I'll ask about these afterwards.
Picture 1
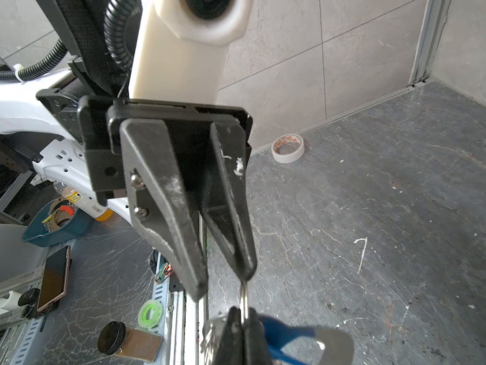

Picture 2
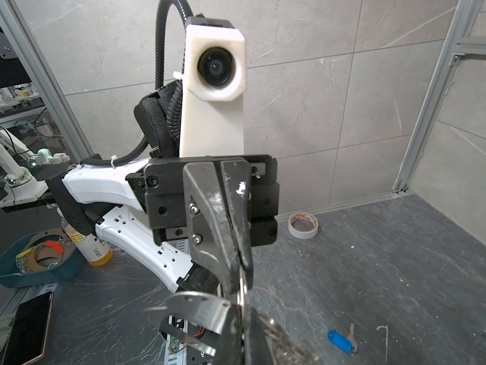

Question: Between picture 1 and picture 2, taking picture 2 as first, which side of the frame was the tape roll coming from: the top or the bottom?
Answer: the bottom

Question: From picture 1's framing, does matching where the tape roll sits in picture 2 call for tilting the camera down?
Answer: no

